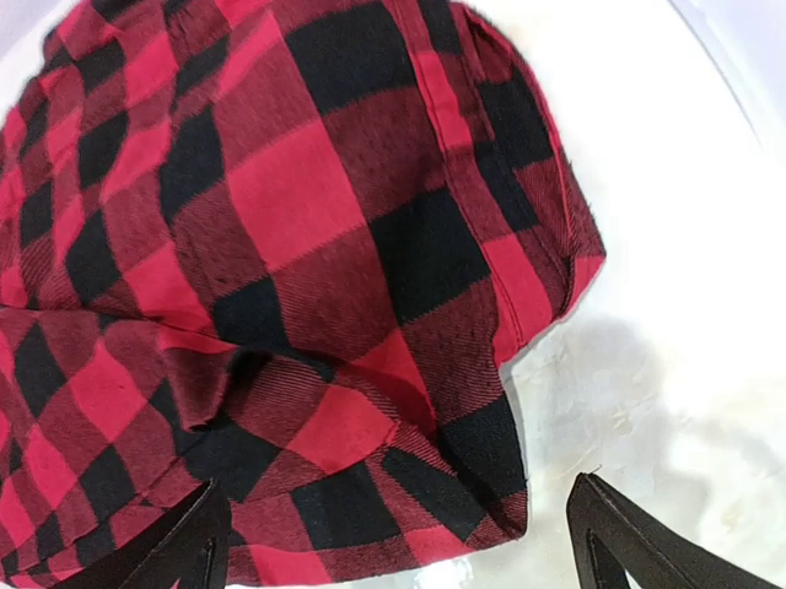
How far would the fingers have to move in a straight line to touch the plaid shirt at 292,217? approx 95 millimeters
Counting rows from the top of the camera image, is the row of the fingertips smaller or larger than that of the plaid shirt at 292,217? larger
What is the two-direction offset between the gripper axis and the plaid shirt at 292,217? left by 35 millimeters, then up by 53 millimeters
